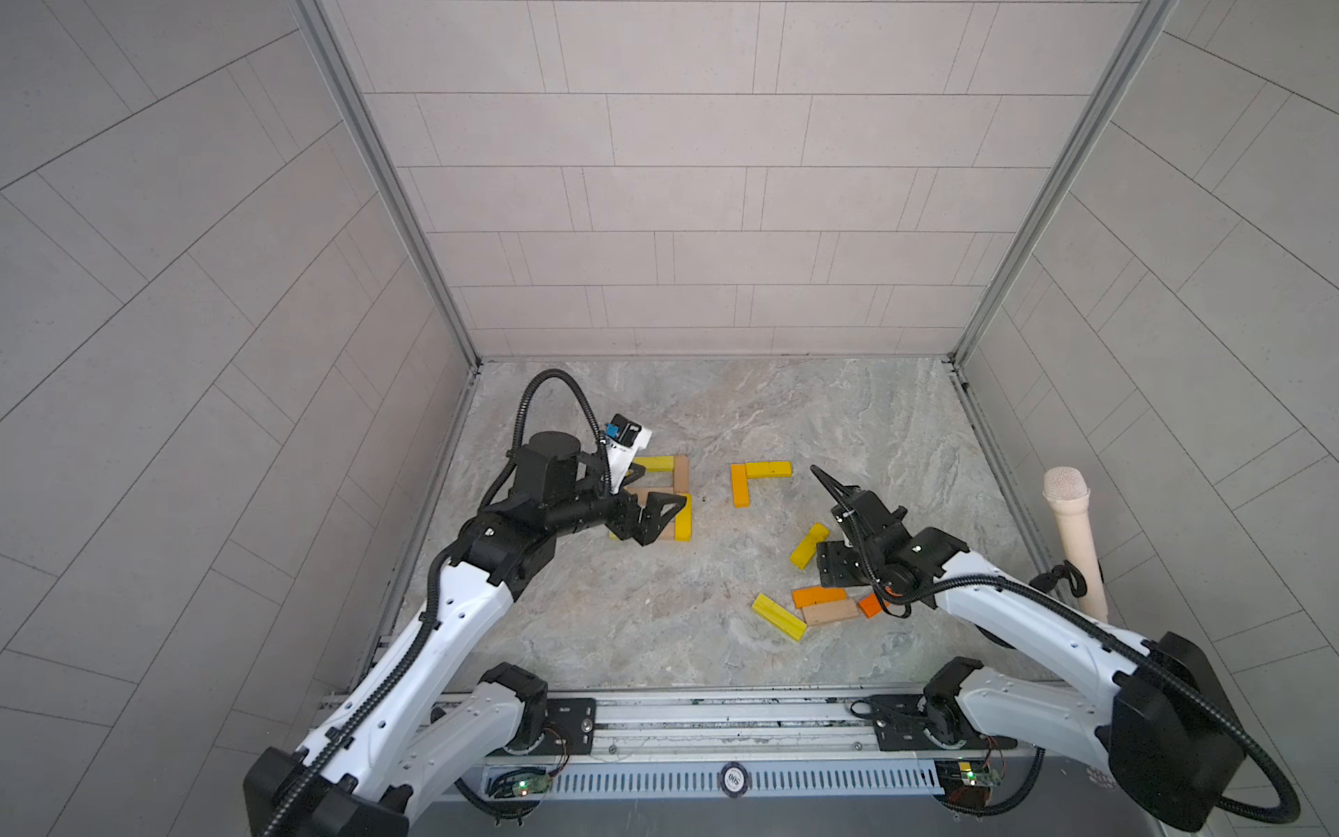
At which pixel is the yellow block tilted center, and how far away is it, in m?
(796, 628), 0.818 m
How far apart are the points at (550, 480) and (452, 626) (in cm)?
15.6
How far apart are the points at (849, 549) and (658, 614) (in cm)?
32.9
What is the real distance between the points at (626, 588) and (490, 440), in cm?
43.8
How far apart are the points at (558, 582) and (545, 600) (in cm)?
3.7
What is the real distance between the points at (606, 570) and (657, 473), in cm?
21.3
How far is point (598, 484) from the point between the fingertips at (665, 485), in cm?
11.7
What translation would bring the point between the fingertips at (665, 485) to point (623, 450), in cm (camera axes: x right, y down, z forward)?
-4.6, -5.9, -9.6
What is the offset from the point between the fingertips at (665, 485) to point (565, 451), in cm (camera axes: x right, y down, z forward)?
-9.9, -6.5, -16.8
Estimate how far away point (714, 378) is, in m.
1.197
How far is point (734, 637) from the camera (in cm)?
82.9
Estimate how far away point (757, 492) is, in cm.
99.6
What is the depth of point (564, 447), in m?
0.562
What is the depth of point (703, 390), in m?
1.172
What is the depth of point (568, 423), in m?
1.102
